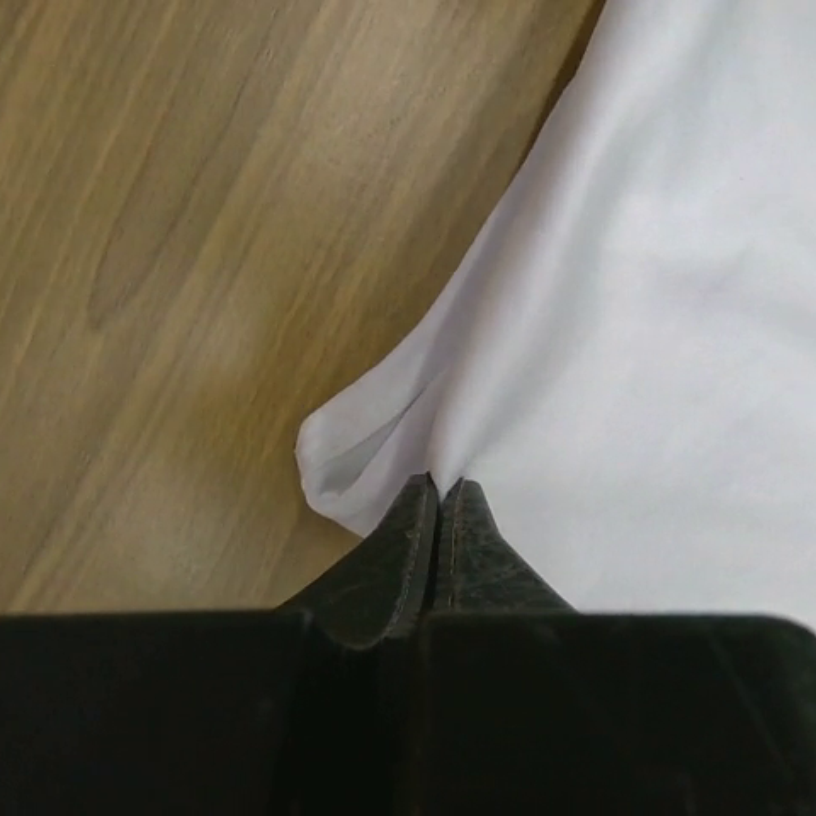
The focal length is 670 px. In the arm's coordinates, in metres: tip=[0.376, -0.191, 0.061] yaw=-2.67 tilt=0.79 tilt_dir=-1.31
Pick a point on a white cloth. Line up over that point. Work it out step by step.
White cloth: at (711, 357)
Going straight down, the gripper lands at: (427, 465)
Error right in the image ≈ 0.078 m
Error up in the image ≈ 0.028 m
Image right, in the arm's axes = (cos(yaw), sin(yaw)) = (cos(-2.67), sin(-2.67)) = (-0.891, -0.454)
Image up, in the arm's axes = (-sin(yaw), cos(yaw)) = (0.454, -0.891)
Move = error right × image right + error up × image up = 0.078 × (-0.891, -0.454) + 0.028 × (0.454, -0.891) = (-0.057, -0.060) m
New position = tip + move = (0.376, -0.191) + (-0.057, -0.060) = (0.319, -0.251) m
Length of the move = √((-0.057)² + (-0.060)²) = 0.083 m
Lined up before moving (within 0.02 m)? 0.083 ≥ 0.02, so no
